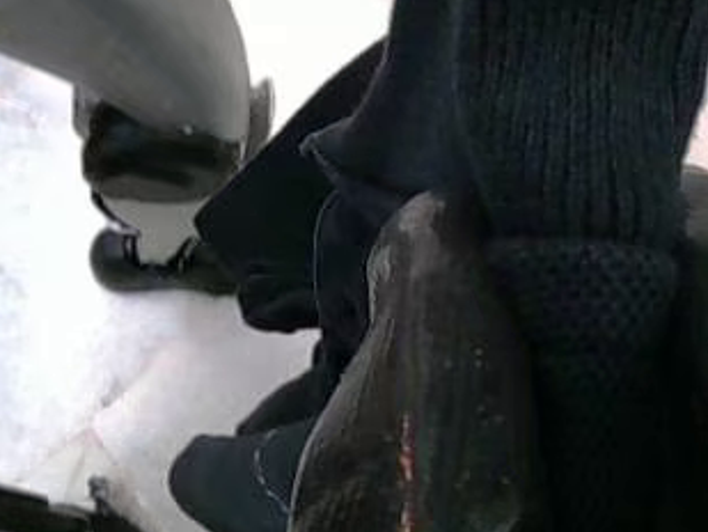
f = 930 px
- Q: distance between the surface at (90, 239) and the surface at (127, 377) in mm? Format: JSON
- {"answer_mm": 129}
- Find the distance between the surface at (580, 372) and the camera. (Unit: mm) Format: JSON
- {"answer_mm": 67}
- Depth estimate for the surface at (706, 397), please. (Unit: mm) Format: JSON
- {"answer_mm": 62}
- Q: distance between the surface at (562, 216) and the surface at (392, 317) in mm? Format: JSON
- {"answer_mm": 15}
- distance from the surface at (706, 397) to the surface at (580, 372) in mm? Format: JSON
- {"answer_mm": 9}
